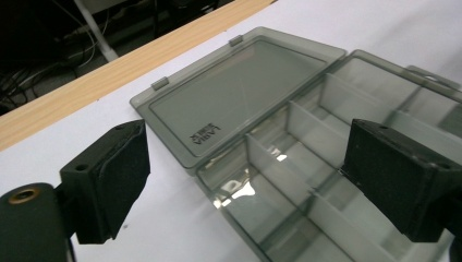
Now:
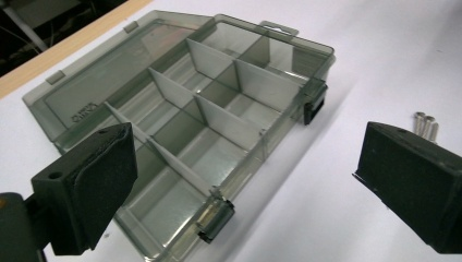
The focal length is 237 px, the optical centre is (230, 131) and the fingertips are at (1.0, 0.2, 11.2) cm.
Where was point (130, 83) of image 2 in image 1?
[269, 114]
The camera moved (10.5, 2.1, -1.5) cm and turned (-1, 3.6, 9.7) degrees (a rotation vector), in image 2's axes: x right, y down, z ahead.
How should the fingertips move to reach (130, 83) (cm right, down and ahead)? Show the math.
Match in image 1: (269, 114)
Lens distortion: small
With the camera's turn undone = (269, 114) rotated by (1, -3.6, -9.7) degrees = (250, 105)
Disparity in x = 250 - 130 = 120 px
Pixels from centre = 250 - 230 = 20 px
Depth = (focal length * move right - pixels from centre * move ahead) / disparity = (237 * 10.5 - 20 * (-1.5)) / 120 = (2488.5 - (-30)) / 120 = 2518.5 / 120 = 21.0 cm
Right of the camera = (x - centre x) * depth / focal length = (130 - 230) * 21.0 / 237 = -8.9 cm
Down from the camera = (y - centre y) * depth / focal length = (83 - 131) * 21.0 / 237 = -4.3 cm
From the fingertips = (right, down, depth) - fingertips = (-8.9, -4.3, 21.0) - (1.0, 0.2, 11.2) = (-9.9, -4.5, 9.8) cm
Between the fingers? no
